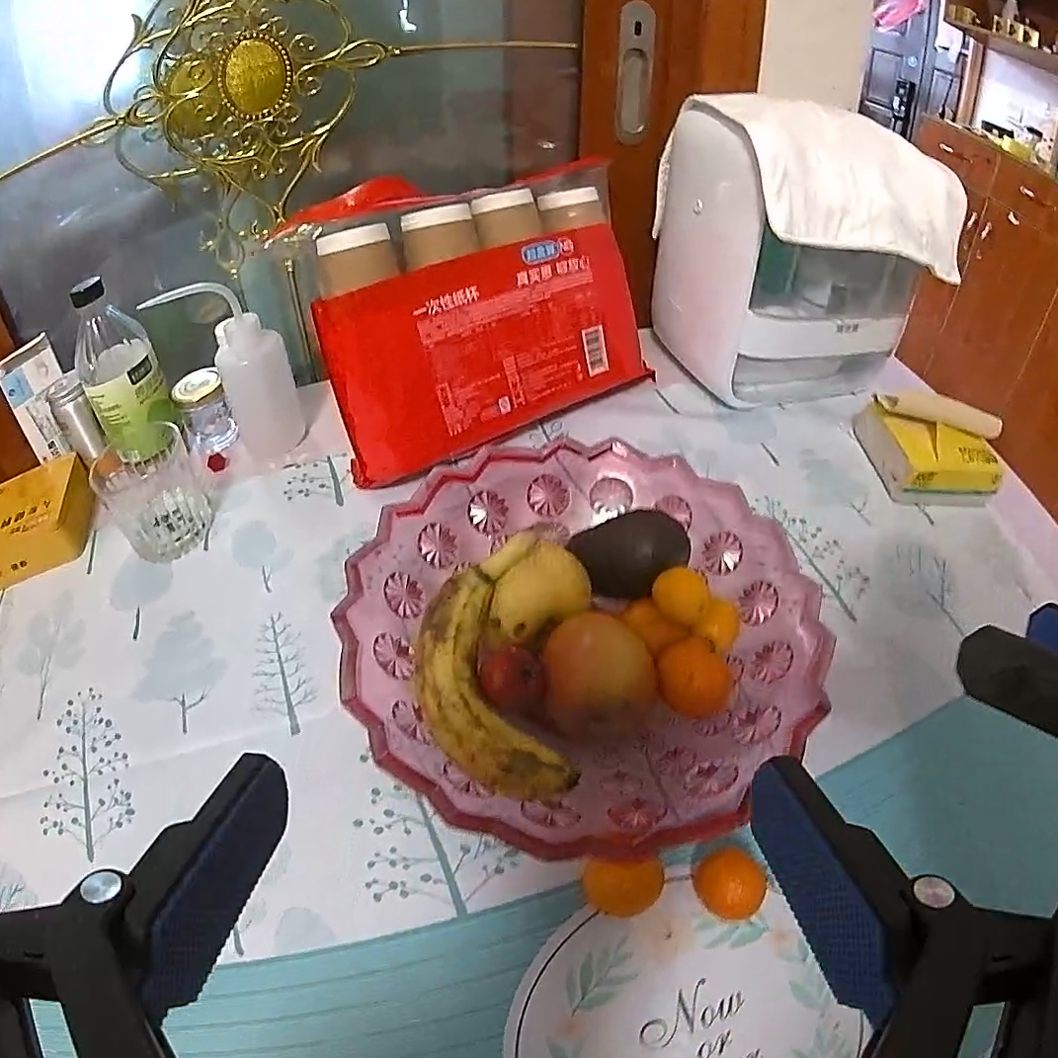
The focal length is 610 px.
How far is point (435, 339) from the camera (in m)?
0.41
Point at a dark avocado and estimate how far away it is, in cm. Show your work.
Pixel: (632, 547)
Opposite edges: (617, 517), (649, 592)
Size in pixels = sqrt((649 - 617)^2 + (592 - 517)^2) = 82 px
True size: about 4.9 cm
Distance from the camera = focal length * true size / size in pixels = 610 * 4.9 / 82 = 36.5 cm
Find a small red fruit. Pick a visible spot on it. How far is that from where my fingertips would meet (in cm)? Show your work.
Where the fingertips would meet: pixel (510, 754), depth: about 13.1 cm
Small red fruit: pixel (512, 677), depth: about 30.0 cm
Forward = object depth - fingertip depth = 30.0 - 13.1 = 16.9 cm
Right of the fingertips: about 0.1 cm
Down from the fingertips: about 0.5 cm
Total distance = sqrt(forward^2 + right^2 + down^2) = sqrt(16.9^2 + 0.1^2 + 0.5^2) = 16.9 cm
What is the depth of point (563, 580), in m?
0.34
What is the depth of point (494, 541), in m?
0.40
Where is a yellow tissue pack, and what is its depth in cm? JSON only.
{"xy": [29, 526], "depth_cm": 40.1}
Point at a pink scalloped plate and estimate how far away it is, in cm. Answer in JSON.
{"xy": [676, 783], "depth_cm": 29.5}
